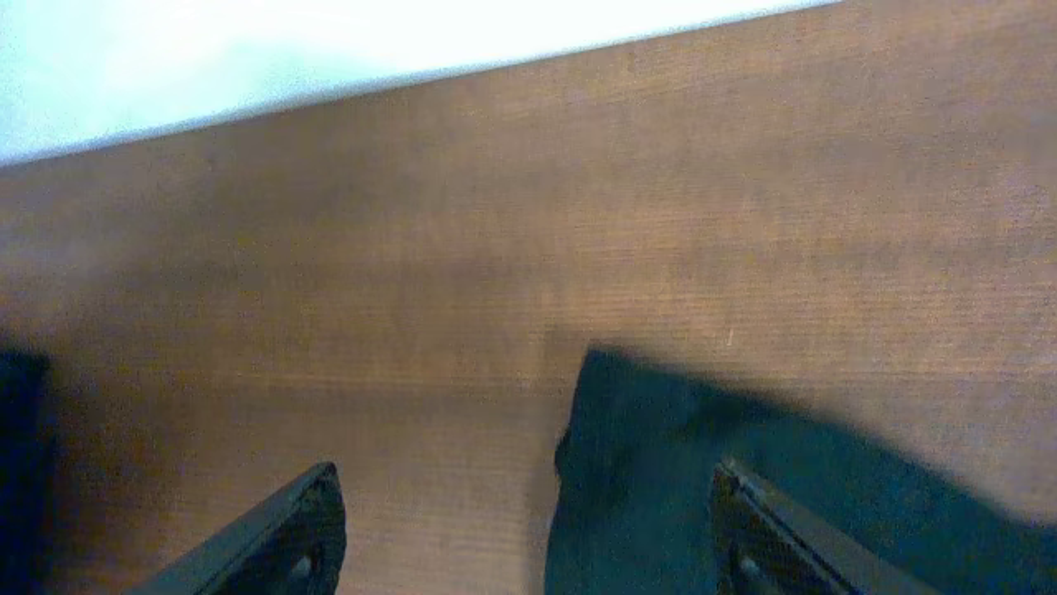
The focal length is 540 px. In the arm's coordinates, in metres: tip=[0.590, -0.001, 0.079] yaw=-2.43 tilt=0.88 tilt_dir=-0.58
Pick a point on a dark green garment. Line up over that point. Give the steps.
Dark green garment: at (658, 422)
Going straight down, the gripper lands at: (606, 499)
Offset right in the picture ≈ 0.017 m
Offset up in the picture ≈ 0.023 m
Picture right, in the arm's axes = (cos(yaw), sin(yaw)) = (cos(-2.43), sin(-2.43)) = (-0.757, -0.653)
Picture up, in the arm's axes = (-sin(yaw), cos(yaw)) = (0.653, -0.757)
Move = offset right × picture right + offset up × picture up = 0.017 × (-0.757, -0.653) + 0.023 × (0.653, -0.757) = (0.002, -0.029) m
New position = tip + move = (0.590, -0.001) + (0.002, -0.029) = (0.592, -0.030) m
Distance to move = √(0.002² + (-0.029)²) = 0.029 m
Lined up to begin with (within 0.02 m)? 0.029 ≥ 0.02, so no
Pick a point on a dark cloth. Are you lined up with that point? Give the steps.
Dark cloth: at (30, 490)
Going straight down, the gripper lands at: (606, 499)
Offset right in the picture ≈ -0.257 m
Offset up in the picture ≈ 0.004 m
Picture right, in the arm's axes = (cos(yaw), sin(yaw)) = (cos(-2.43), sin(-2.43)) = (-0.757, -0.653)
Picture up, in the arm's axes = (-sin(yaw), cos(yaw)) = (0.653, -0.757)
Move = offset right × picture right + offset up × picture up = -0.257 × (-0.757, -0.653) + 0.004 × (0.653, -0.757) = (0.197, 0.165) m
New position = tip + move = (0.590, -0.001) + (0.197, 0.165) = (0.787, 0.164) m
Distance to move = √(0.197² + 0.165²) = 0.257 m
Lined up (within 0.02 m)? 0.257 ≥ 0.02, so no
